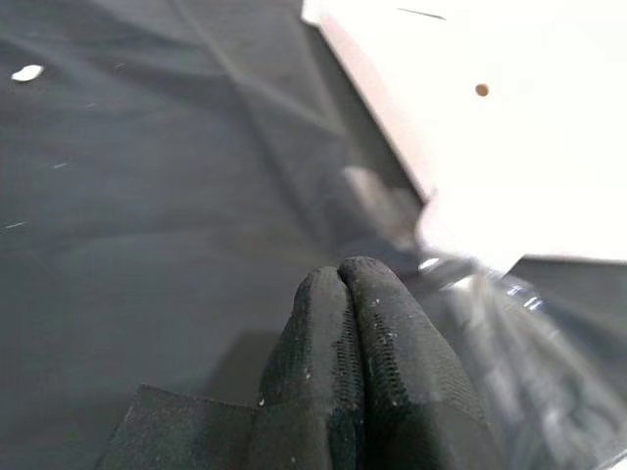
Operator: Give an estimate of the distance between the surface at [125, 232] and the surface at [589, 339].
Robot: It's about 211 mm.
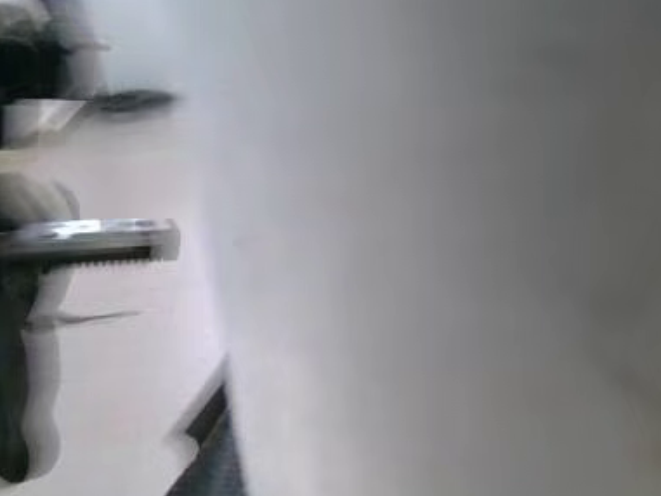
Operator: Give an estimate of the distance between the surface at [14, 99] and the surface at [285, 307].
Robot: It's about 190 mm.
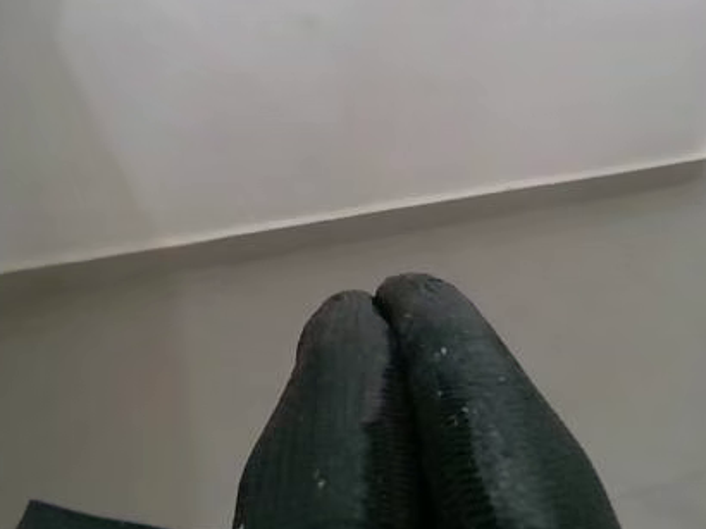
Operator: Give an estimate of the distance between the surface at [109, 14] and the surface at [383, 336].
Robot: It's about 903 mm.
